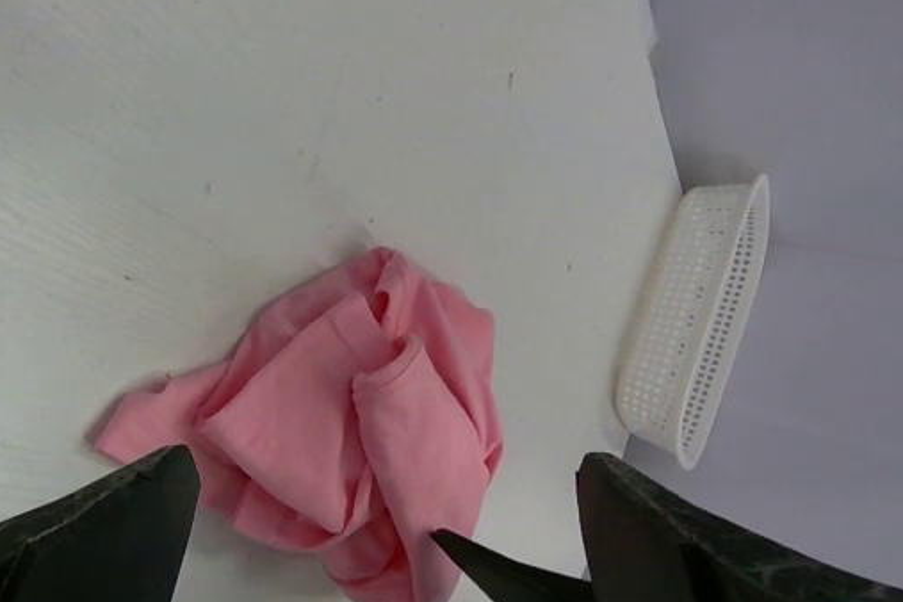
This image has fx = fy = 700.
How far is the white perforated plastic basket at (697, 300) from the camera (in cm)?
81.4
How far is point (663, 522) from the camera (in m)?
0.101
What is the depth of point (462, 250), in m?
0.469
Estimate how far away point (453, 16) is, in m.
0.397
